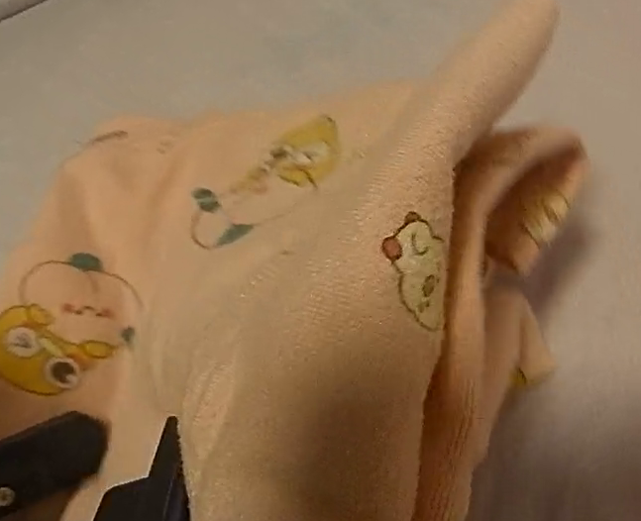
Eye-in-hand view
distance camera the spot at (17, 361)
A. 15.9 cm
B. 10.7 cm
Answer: A.
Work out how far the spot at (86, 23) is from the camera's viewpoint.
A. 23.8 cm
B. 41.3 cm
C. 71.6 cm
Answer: B.
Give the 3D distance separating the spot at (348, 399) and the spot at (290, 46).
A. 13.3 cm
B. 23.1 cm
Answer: B.
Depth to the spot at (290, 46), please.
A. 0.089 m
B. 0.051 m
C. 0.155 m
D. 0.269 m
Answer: D.
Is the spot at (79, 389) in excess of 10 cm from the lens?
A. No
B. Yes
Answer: B.
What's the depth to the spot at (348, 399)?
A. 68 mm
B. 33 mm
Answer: A.
